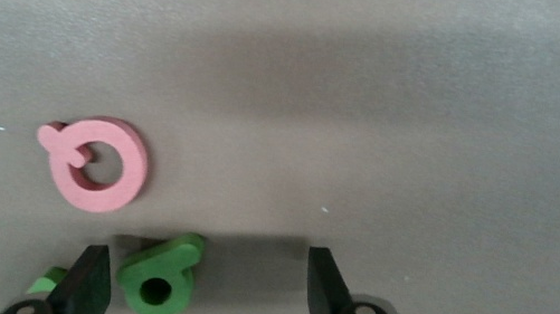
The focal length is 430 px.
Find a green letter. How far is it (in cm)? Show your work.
Location: (160, 277)
Opposite edges: (155, 244), (180, 312)
Size in pixels = √((180 - 155)² + (312 - 244)²) = 72 px
Physical size ≈ 2.6 cm
Distance from the camera = focal length × physical size / size in pixels = 430 × 2.6 / 72 = 15.5 cm
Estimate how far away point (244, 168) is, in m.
0.154
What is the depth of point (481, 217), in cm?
15.4
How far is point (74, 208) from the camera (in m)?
0.159
